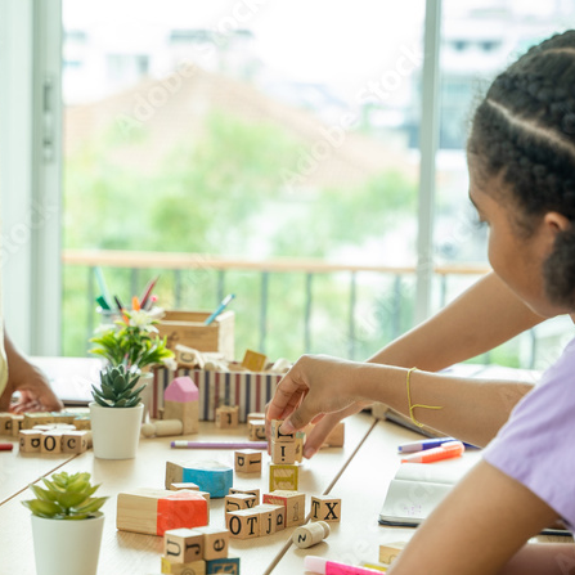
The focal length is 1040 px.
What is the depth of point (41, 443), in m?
1.637
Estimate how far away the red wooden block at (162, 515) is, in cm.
117.7
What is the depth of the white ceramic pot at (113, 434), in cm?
159.5
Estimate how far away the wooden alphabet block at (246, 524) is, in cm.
118.8
